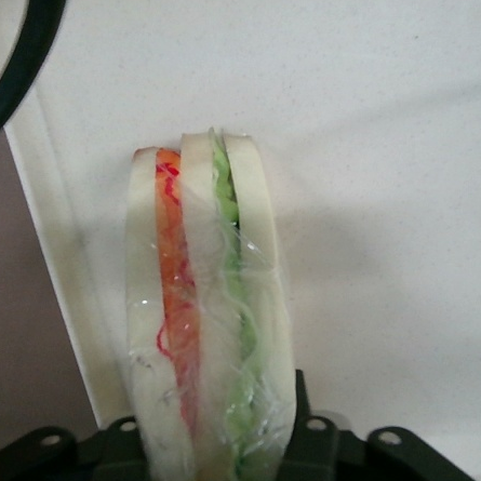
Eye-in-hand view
Can you see the sandwich?

yep

